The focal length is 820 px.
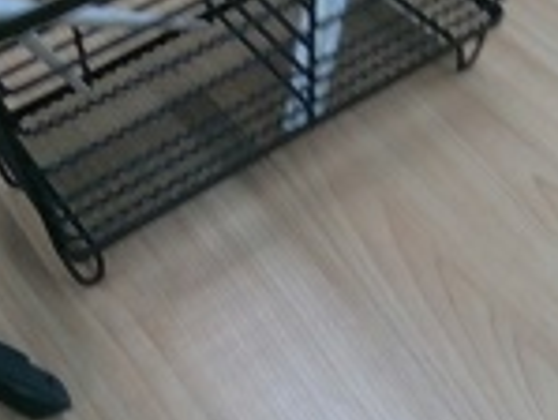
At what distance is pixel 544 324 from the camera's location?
0.289 m

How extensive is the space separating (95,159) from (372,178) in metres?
0.116

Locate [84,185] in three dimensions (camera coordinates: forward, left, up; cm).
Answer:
(33.7, 8.2, 1.0)

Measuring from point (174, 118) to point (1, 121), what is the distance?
0.134 meters

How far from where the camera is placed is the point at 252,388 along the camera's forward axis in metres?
0.278

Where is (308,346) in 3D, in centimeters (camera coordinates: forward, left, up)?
(28.7, -1.0, -4.9)

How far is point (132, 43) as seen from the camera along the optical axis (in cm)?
38.8

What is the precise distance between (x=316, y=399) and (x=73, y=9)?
0.484 ft

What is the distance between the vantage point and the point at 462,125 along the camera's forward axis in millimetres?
348

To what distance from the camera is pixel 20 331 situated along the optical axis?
0.296 meters

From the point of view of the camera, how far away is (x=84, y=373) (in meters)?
0.285

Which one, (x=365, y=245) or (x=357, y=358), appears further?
(x=365, y=245)

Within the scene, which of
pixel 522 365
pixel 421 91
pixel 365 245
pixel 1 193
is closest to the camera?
pixel 522 365

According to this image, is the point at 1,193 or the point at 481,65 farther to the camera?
the point at 481,65

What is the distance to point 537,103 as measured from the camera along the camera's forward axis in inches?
13.93

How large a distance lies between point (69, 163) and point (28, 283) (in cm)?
5.8

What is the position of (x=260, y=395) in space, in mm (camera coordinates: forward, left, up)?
(276, 7, -64)

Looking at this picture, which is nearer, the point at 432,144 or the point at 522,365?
the point at 522,365

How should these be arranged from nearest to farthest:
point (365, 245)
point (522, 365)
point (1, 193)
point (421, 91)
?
point (522, 365)
point (365, 245)
point (1, 193)
point (421, 91)

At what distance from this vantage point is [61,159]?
1.140 feet

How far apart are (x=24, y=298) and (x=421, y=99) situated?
0.607 ft

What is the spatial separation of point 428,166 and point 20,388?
181 mm

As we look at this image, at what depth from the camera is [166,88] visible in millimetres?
370
